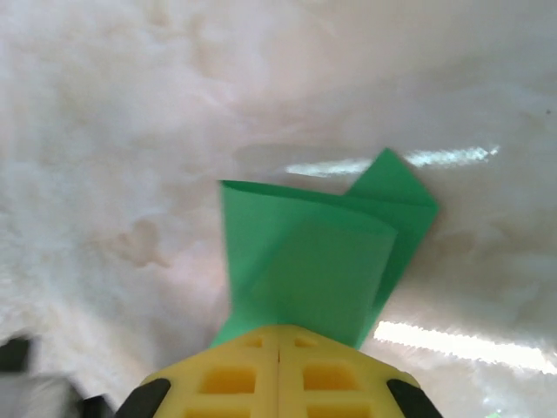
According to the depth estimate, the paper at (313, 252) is 0.083 meters from the camera.
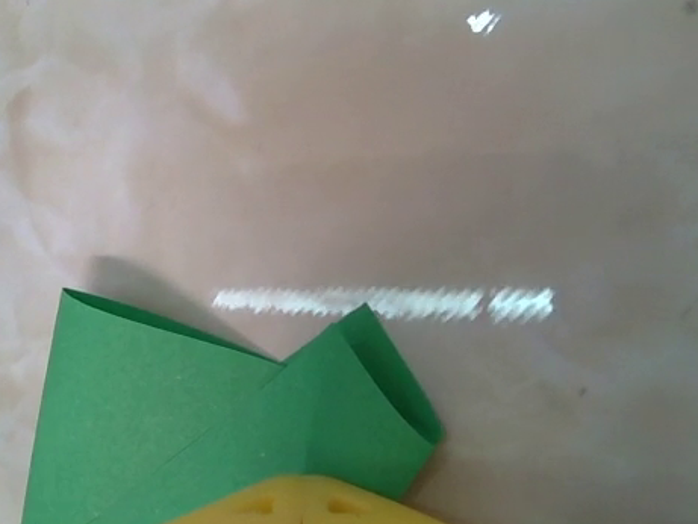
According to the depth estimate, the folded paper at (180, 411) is 0.100 meters from the camera.
